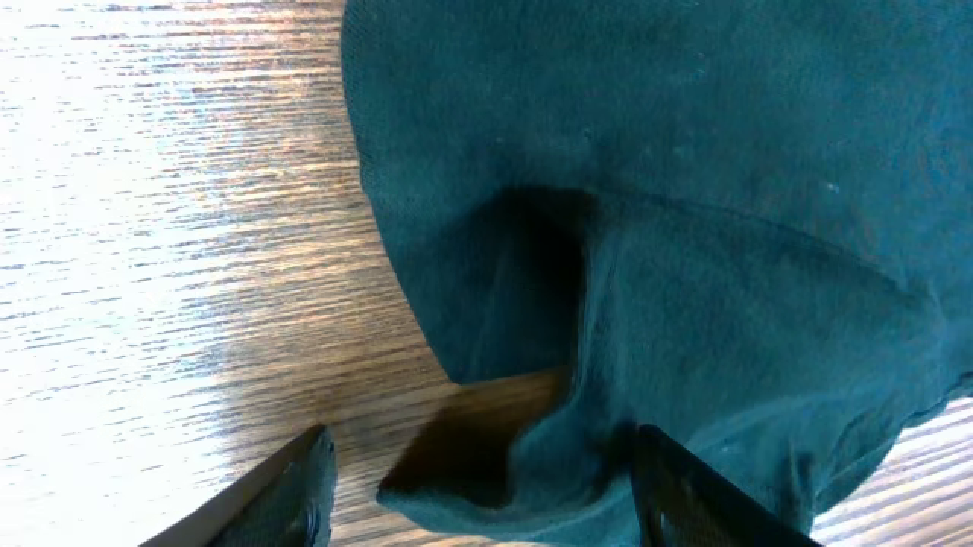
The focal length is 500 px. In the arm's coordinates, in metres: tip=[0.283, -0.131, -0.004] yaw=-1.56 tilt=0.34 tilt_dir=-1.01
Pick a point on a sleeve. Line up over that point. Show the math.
Sleeve: pixel (525, 462)
Where the gripper would land: (467, 418)
Error right in the picture ≈ 0.013 m
Error up in the picture ≈ -0.012 m
Picture right, in the arm's axes = (cos(yaw), sin(yaw)) = (cos(-1.56), sin(-1.56)) = (0.011, -1.000)
Picture up, in the arm's axes = (-sin(yaw), cos(yaw)) = (1.000, 0.011)
Move = error right × picture right + error up × picture up = 0.013 × (0.011, -1.000) + (-0.012) × (1.000, 0.011) = (-0.012, -0.013) m
Target = tip + move = (0.283, -0.131) + (-0.012, -0.013) = (0.271, -0.144) m
Length of the move = √((-0.012)² + (-0.013)²) = 0.018 m
Already lined up (within 0.02 m)? 0.018 < 0.02, so yes
